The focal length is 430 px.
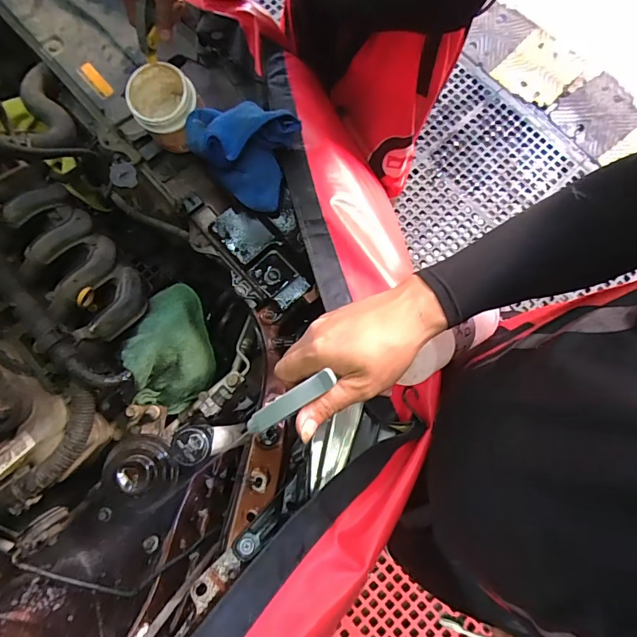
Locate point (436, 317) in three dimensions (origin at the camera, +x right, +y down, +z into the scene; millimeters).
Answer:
(95, -1, 343)

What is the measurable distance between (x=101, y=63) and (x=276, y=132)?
0.350 metres

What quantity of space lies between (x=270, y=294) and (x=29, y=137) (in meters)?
0.457

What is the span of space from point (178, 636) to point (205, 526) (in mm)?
184

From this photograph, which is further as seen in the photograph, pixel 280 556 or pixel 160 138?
pixel 160 138

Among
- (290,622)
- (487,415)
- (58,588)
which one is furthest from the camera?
(58,588)

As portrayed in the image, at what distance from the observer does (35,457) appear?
1.849ft

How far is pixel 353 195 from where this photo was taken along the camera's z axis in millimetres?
625

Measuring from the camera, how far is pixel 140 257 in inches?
46.71

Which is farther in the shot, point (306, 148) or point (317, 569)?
point (306, 148)

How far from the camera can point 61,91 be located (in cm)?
76.9

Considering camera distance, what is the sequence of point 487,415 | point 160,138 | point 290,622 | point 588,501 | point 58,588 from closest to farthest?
point 588,501, point 487,415, point 290,622, point 58,588, point 160,138

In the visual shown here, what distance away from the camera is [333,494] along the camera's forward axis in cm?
48.7

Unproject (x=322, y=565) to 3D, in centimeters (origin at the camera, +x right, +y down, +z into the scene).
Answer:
(0.4, 26.5, 46.1)

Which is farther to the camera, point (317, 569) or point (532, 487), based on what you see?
point (317, 569)

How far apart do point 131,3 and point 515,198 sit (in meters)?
1.282

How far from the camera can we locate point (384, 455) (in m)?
0.505

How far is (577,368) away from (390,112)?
52.9 cm

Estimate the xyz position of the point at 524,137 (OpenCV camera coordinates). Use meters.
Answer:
(0.707, -0.623, 1.470)

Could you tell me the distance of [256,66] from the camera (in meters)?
0.651

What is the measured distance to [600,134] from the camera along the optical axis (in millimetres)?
1488

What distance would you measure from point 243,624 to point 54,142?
29.15 inches

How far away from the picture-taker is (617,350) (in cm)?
29.7
